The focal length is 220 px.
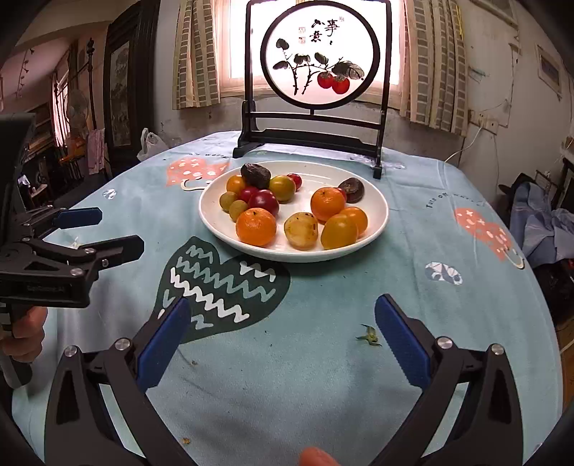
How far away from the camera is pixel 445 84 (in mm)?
574

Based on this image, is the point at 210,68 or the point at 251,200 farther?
the point at 210,68

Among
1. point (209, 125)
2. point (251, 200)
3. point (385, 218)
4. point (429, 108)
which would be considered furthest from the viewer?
point (209, 125)

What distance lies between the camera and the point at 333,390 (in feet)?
0.414

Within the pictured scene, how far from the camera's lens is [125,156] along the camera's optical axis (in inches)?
52.10

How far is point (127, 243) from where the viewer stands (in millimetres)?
125

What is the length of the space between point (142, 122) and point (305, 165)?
1498 millimetres

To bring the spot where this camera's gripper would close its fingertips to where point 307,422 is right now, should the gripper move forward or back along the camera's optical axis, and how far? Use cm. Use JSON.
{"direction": "back", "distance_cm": 2.2}

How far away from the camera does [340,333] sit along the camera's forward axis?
0.543 feet

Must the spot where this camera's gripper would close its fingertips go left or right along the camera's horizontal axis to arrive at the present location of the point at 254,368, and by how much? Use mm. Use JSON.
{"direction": "left", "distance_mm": 23}

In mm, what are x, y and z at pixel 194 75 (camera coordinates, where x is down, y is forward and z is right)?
(-915, 947, -518)

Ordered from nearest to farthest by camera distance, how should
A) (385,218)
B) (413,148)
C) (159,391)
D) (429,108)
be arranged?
1. (159,391)
2. (385,218)
3. (429,108)
4. (413,148)

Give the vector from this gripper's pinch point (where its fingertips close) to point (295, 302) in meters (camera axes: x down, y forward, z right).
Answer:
(0.025, 0.064, 0.009)

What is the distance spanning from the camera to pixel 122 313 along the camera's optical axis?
0.168m

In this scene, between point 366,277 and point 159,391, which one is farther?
point 366,277

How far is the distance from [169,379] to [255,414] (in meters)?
0.072

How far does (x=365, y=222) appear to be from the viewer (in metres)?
0.240

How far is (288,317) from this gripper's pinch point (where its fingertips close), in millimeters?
63

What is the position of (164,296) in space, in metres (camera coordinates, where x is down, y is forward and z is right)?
(0.063, 0.193, -0.121)

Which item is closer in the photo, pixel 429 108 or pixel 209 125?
pixel 429 108

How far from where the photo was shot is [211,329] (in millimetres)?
170

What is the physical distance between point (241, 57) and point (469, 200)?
4.587ft

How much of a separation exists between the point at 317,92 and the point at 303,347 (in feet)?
1.676

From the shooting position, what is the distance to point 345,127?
1.001 m

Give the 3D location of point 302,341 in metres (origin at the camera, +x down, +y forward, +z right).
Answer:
(0.086, 0.162, 0.015)

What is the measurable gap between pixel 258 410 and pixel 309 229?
0.175 metres

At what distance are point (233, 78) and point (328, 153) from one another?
40.78 inches
